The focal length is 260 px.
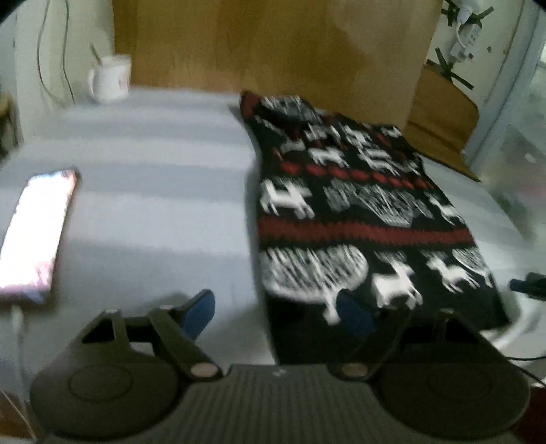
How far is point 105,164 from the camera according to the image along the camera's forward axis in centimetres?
24.2

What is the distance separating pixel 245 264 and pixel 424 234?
0.232m

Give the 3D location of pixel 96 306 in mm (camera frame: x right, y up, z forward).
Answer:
(-129, -49, 140)

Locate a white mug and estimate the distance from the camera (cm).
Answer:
(110, 78), 33.1 cm

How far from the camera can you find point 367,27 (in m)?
0.432

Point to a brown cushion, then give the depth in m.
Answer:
[443, 112], 0.621 m

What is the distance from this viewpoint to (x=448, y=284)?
0.798 ft

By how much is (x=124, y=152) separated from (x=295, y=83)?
44.0 cm

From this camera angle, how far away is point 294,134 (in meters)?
0.351

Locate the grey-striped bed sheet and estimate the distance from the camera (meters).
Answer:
(154, 154), 0.277 meters

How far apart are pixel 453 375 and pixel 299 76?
2.070ft

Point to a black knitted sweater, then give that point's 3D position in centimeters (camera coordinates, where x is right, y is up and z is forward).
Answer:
(359, 212), at (8.8, 2.6, 27.6)

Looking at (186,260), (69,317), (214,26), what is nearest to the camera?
(69,317)

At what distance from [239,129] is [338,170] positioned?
0.556ft

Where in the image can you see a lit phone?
(34, 232)

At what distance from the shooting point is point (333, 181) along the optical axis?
30.9 cm

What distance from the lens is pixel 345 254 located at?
0.754 ft

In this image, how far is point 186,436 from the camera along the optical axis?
1.40 inches

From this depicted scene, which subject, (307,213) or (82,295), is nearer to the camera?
(82,295)

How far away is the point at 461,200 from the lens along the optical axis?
0.451 meters

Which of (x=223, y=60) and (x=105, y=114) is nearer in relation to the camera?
(x=105, y=114)

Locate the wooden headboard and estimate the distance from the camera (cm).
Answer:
[273,44], 45.4 cm

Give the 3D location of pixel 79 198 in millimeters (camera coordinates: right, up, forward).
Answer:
(-201, 37, 196)
